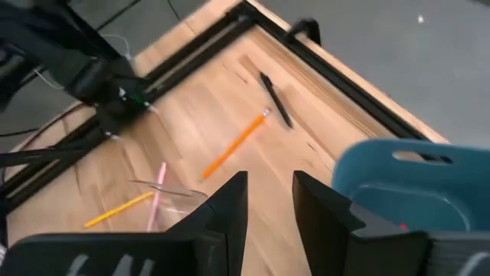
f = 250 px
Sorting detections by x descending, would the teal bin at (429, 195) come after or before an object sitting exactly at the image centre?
before
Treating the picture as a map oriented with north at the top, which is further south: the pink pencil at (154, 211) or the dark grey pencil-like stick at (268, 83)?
the pink pencil
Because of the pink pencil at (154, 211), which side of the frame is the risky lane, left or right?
left
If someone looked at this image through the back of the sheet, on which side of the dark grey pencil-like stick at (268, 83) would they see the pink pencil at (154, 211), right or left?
right
